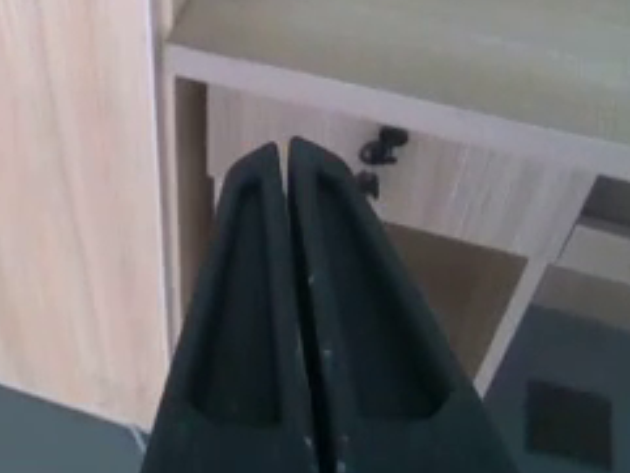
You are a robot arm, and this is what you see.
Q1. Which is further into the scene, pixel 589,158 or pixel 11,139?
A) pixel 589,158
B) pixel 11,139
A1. B

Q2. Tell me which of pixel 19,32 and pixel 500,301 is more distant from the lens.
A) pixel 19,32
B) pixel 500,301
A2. B

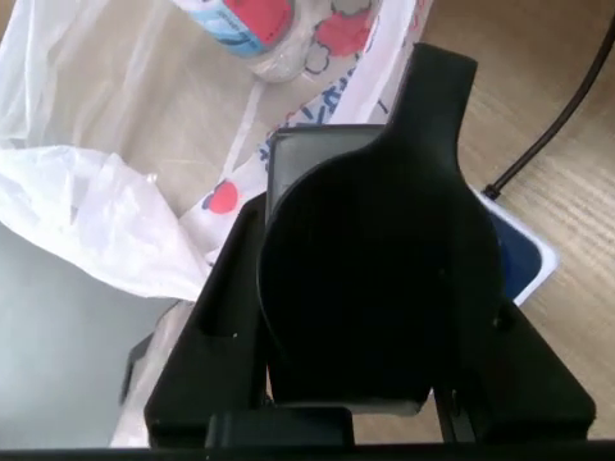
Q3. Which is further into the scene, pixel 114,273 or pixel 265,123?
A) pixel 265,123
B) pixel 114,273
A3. A

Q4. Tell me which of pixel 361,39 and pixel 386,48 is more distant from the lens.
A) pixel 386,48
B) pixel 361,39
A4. B

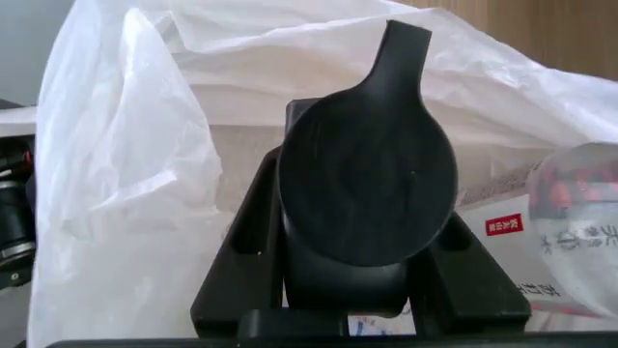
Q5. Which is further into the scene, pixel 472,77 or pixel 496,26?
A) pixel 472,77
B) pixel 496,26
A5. B

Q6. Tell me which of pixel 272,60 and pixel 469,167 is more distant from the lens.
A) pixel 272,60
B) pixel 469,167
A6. B

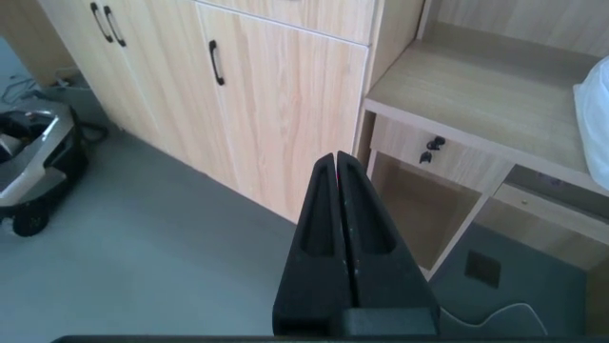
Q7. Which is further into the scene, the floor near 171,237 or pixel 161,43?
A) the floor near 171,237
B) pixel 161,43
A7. A

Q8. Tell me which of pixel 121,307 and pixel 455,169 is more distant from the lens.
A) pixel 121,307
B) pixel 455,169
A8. A

